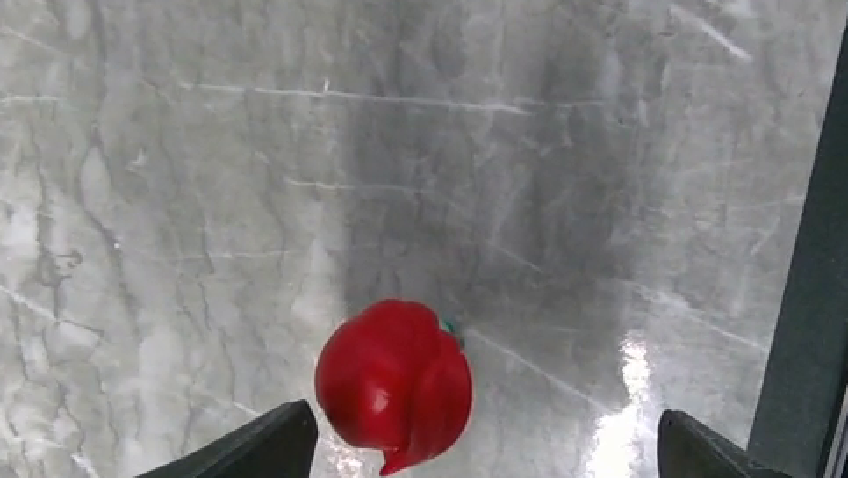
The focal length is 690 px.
Sighting down the gripper, is the little red toy within 5 cm of that line? -> yes
